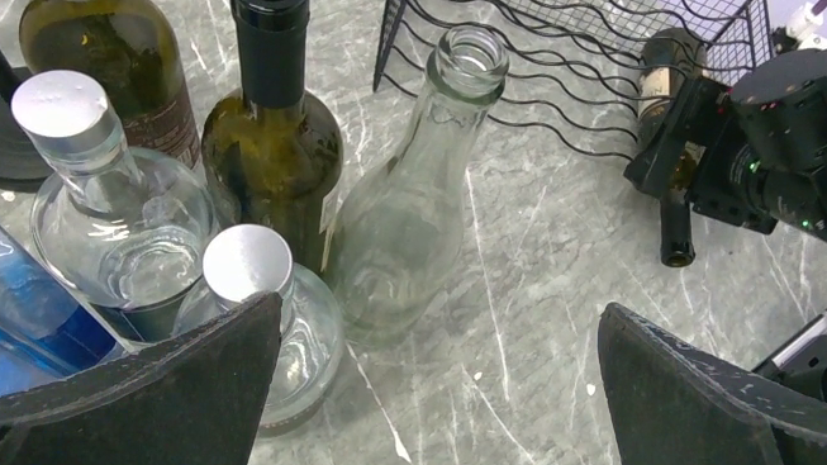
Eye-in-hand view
(1) If one arm comes in from the left edge of the photo and another from the right, which arm is farther from the dark green wine bottle located at (270,142), right or left?
Solution: Right
(2) Trimming one side off the image so that the silver cap located at (247,266) stays in, which side goes, the left or right?
Solution: Right
